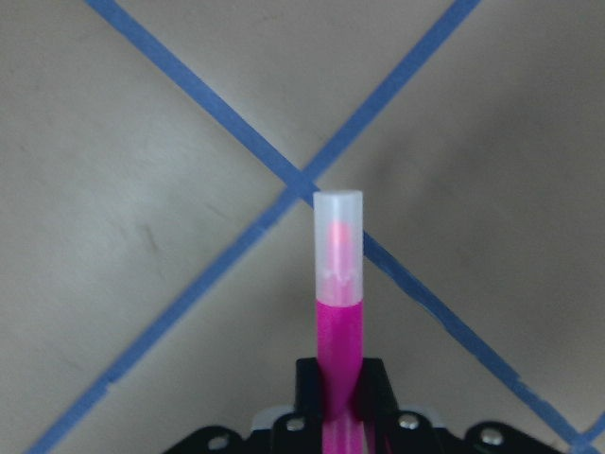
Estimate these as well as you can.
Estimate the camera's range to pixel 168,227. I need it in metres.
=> 0.236 m.
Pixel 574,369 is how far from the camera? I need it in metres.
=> 0.260 m.
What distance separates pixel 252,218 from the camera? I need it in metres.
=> 0.237 m.
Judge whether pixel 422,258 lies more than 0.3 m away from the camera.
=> No.
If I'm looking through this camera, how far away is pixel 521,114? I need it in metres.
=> 0.233 m.
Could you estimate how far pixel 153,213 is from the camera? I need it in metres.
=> 0.234 m.
